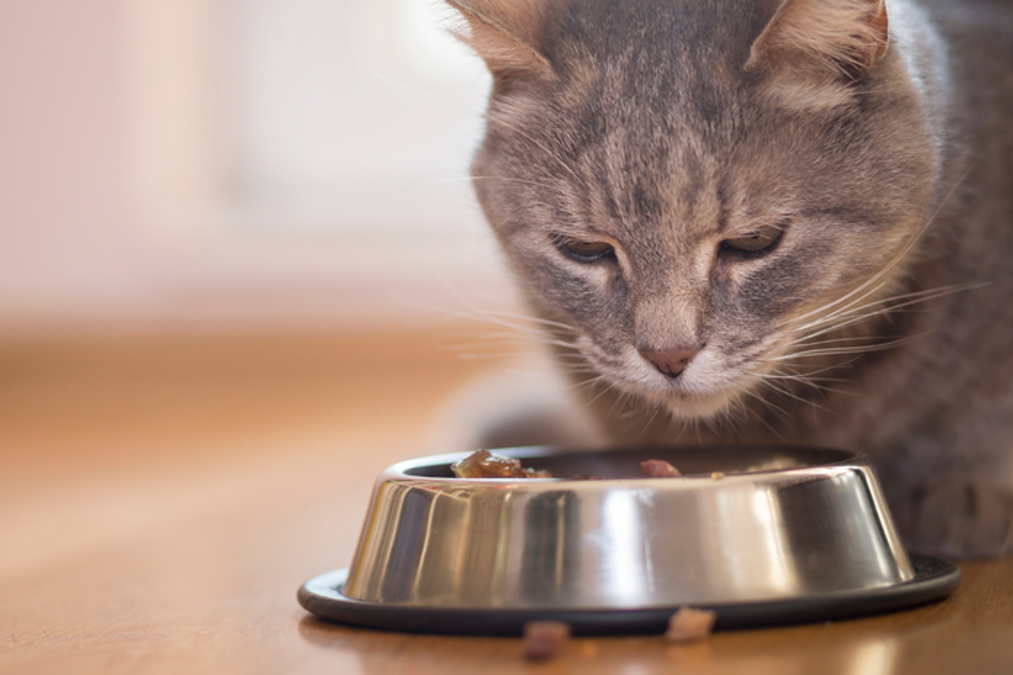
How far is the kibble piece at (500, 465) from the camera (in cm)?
78.2
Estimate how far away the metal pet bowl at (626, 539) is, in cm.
73.7
